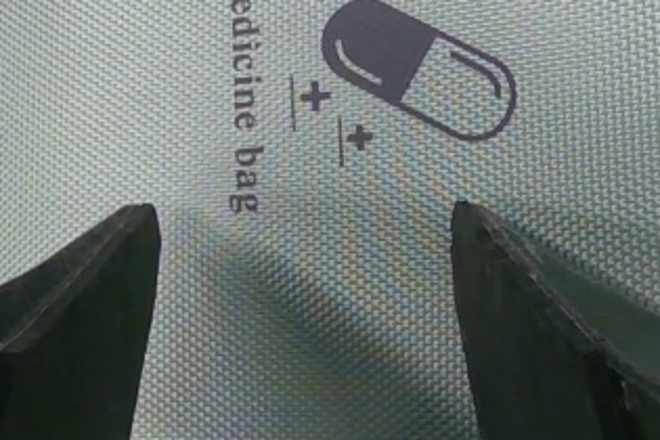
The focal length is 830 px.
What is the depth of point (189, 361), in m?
0.165
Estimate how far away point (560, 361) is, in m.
0.086
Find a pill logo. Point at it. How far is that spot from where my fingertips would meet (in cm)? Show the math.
Where the fingertips would meet: at (300, 223), depth ≈ 14.9 cm
Pill logo: at (428, 74), depth ≈ 15.4 cm
Ahead = object depth − fingertip depth = 15.4 − 14.9 = 0.5 cm
Right of the fingertips ≈ 2.4 cm
Down from the fingertips ≈ -2.7 cm
Total distance = √(ahead² + right² + down²) = √(0.5² + 2.4² + (-2.7)²) = 3.6 cm
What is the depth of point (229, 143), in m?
0.167
